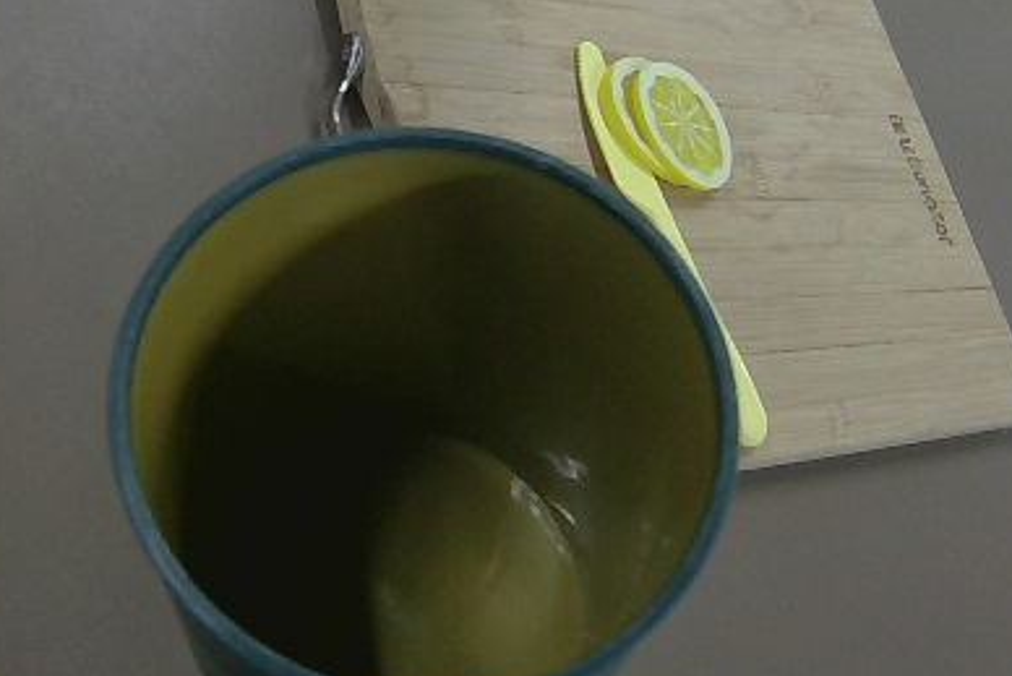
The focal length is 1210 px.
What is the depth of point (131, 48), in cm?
42.8
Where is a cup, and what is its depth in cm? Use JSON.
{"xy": [423, 418], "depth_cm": 21.7}
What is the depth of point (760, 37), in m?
0.589
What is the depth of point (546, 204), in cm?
17.3
